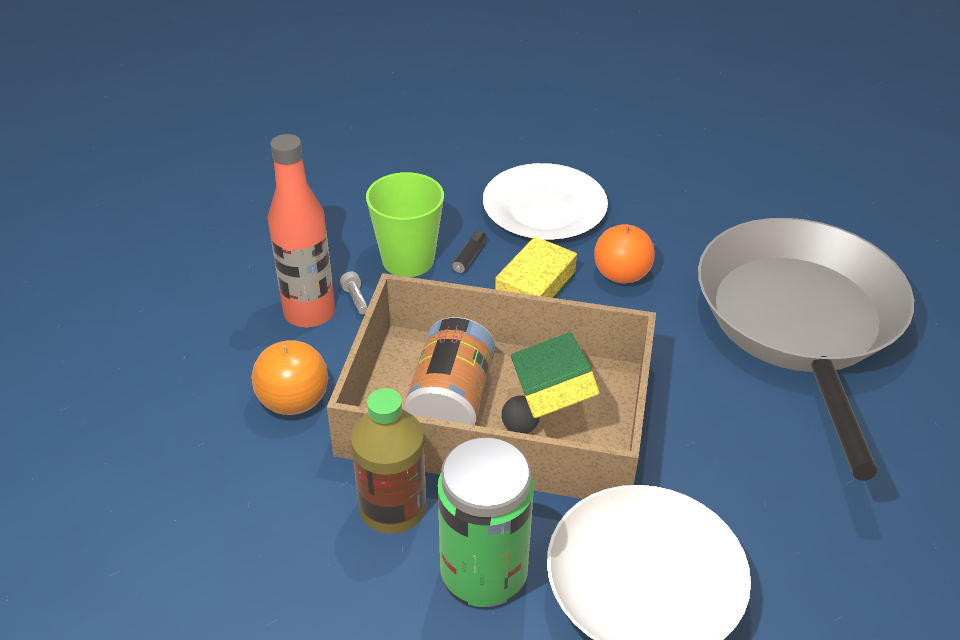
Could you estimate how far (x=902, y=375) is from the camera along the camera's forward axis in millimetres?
1149

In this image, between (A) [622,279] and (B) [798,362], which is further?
(A) [622,279]

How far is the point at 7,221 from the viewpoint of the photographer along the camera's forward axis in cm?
132.9

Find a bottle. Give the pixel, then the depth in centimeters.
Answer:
(389,464), 92.2 centimeters

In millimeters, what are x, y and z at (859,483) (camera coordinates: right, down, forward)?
(377, 163, 1042)

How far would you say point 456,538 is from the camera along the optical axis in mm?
873

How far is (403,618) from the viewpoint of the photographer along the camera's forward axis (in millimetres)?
929

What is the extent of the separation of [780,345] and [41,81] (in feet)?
3.734

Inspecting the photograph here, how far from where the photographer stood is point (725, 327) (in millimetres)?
1164

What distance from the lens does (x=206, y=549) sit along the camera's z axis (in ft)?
3.213

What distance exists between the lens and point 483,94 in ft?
5.106

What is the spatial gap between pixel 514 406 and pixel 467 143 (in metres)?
0.529

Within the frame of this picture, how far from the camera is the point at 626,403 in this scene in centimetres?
111.2

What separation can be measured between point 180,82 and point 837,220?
0.964 metres

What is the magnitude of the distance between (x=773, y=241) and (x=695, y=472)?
0.368 meters

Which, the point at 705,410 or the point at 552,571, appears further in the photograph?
the point at 705,410

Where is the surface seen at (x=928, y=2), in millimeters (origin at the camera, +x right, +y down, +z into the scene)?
(762, -539, 1780)

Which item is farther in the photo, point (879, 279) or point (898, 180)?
point (898, 180)

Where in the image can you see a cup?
(411,235)
